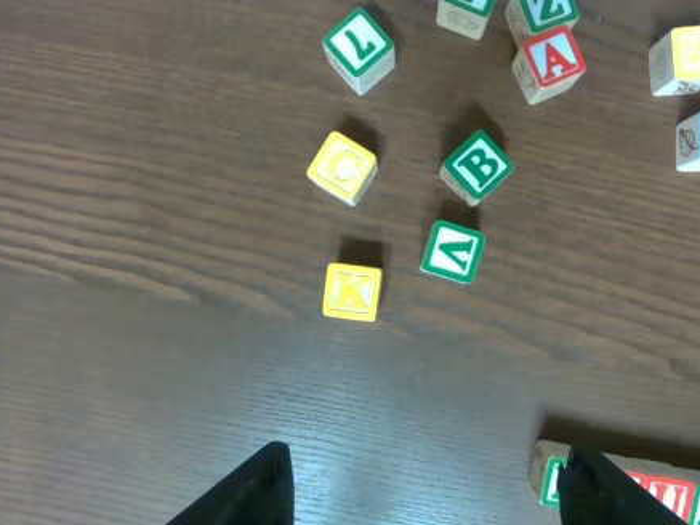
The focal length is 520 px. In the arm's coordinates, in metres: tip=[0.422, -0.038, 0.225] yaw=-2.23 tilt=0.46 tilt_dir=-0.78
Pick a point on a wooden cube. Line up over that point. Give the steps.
Wooden cube: at (684, 55)
Where the gripper would land: (399, 341)
Offset right in the picture ≈ 0.162 m
Offset up in the picture ≈ 0.168 m
Picture right, in the arm's axes = (cos(yaw), sin(yaw)) = (cos(-2.23), sin(-2.23)) = (-0.612, -0.790)
Picture up, in the arm's axes = (-sin(yaw), cos(yaw)) = (0.790, -0.612)
Move = offset right × picture right + offset up × picture up = 0.162 × (-0.612, -0.790) + 0.168 × (0.790, -0.612) = (0.034, -0.231) m
Goal = tip + move = (0.422, -0.038) + (0.034, -0.231) = (0.456, -0.269) m
Length of the move = √(0.034² + (-0.231)²) = 0.233 m
Lined up before the move (within 0.02 m)? 0.233 ≥ 0.02, so no
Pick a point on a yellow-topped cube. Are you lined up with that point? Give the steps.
Yellow-topped cube: at (343, 168)
Where the gripper would land: (399, 341)
Offset right in the picture ≈ -0.033 m
Offset up in the picture ≈ 0.100 m
Picture right, in the arm's axes = (cos(yaw), sin(yaw)) = (cos(-2.23), sin(-2.23)) = (-0.612, -0.790)
Picture up, in the arm's axes = (-sin(yaw), cos(yaw)) = (0.790, -0.612)
Move = offset right × picture right + offset up × picture up = -0.033 × (-0.612, -0.790) + 0.100 × (0.790, -0.612) = (0.099, -0.035) m
Goal = tip + move = (0.422, -0.038) + (0.099, -0.035) = (0.521, -0.073) m
Length of the move = √(0.099² + (-0.035)²) = 0.105 m
Lined up (within 0.02 m)? 0.105 ≥ 0.02, so no
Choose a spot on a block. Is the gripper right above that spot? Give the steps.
Block: at (358, 42)
Where the gripper would land: (399, 341)
Offset right in the picture ≈ -0.025 m
Offset up in the picture ≈ 0.171 m
Picture right, in the arm's axes = (cos(yaw), sin(yaw)) = (cos(-2.23), sin(-2.23)) = (-0.612, -0.790)
Picture up, in the arm's axes = (-sin(yaw), cos(yaw)) = (0.790, -0.612)
Move = offset right × picture right + offset up × picture up = -0.025 × (-0.612, -0.790) + 0.171 × (0.790, -0.612) = (0.150, -0.085) m
Goal = tip + move = (0.422, -0.038) + (0.150, -0.085) = (0.572, -0.123) m
Length of the move = √(0.150² + (-0.085)²) = 0.172 m
Lined up (within 0.02 m)? 0.172 ≥ 0.02, so no
